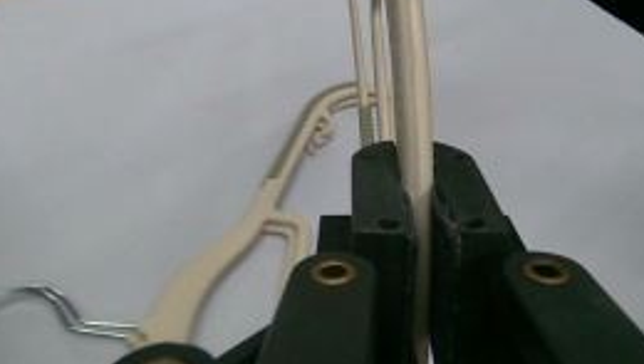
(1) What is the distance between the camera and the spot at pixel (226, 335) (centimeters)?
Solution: 28 cm
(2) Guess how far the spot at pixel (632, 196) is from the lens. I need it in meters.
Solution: 0.38 m
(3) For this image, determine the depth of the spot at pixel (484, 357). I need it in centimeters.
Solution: 8 cm
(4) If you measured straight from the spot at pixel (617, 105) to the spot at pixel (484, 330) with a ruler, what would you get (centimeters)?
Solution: 44 cm
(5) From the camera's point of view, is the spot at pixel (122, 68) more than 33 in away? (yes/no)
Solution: No
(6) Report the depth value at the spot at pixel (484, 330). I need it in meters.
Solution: 0.08 m
